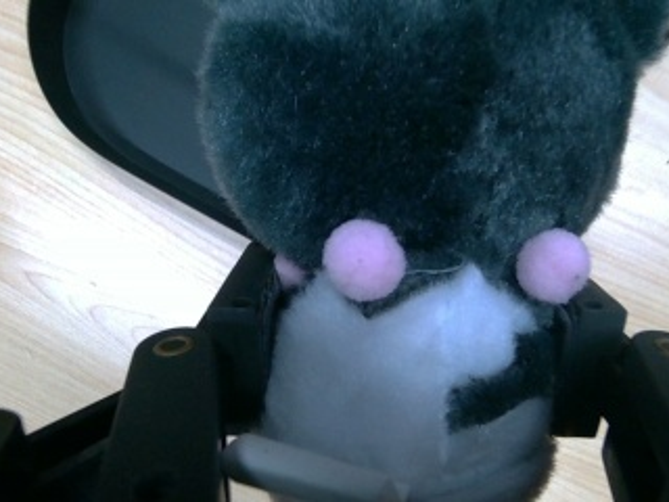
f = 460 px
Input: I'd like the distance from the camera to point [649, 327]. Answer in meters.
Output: About 0.269 m
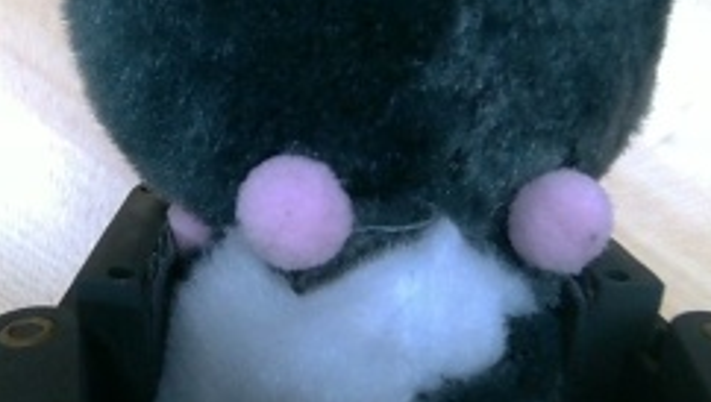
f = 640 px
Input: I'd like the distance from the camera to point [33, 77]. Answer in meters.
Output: About 0.159 m
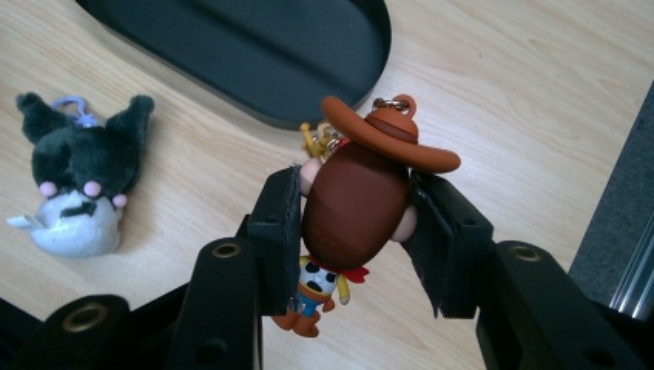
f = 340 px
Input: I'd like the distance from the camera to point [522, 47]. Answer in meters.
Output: About 0.313 m
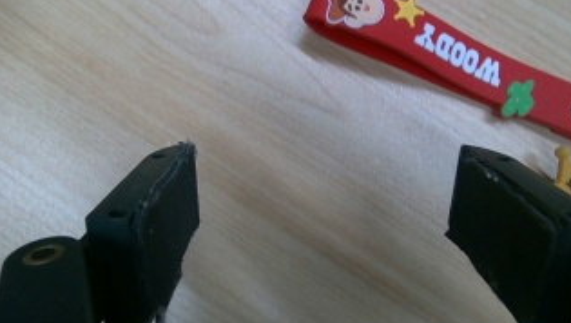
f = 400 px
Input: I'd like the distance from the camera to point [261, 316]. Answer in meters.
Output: About 0.119 m
